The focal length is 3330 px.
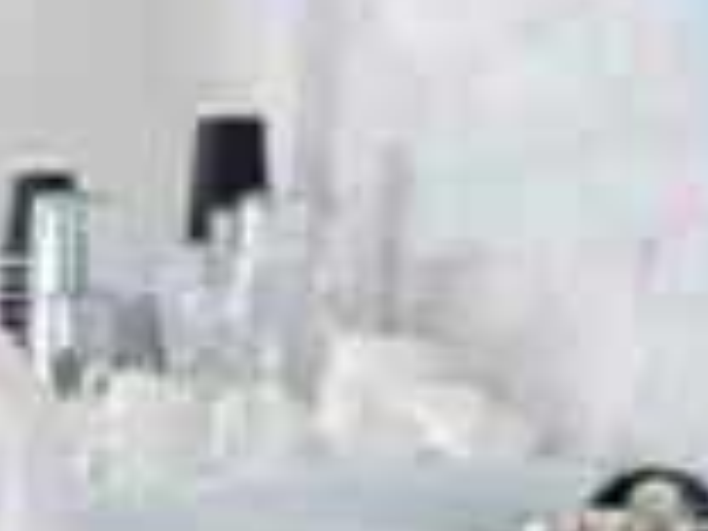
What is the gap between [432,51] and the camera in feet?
8.33

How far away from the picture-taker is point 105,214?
8.38 ft

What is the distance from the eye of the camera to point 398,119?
8.56 feet

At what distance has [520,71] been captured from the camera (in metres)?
2.38

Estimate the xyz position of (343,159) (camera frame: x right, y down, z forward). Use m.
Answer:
(-0.01, -0.09, 2.72)

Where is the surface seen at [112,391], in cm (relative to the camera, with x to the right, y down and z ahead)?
(-16, 8, 222)

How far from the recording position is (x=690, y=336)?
2118 millimetres

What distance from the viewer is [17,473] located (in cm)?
104

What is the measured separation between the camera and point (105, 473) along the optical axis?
2153 mm

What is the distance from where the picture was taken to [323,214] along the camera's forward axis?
272 centimetres

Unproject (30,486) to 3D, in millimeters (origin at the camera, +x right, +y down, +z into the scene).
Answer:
(-101, 70, 1044)

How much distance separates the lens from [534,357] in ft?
7.69
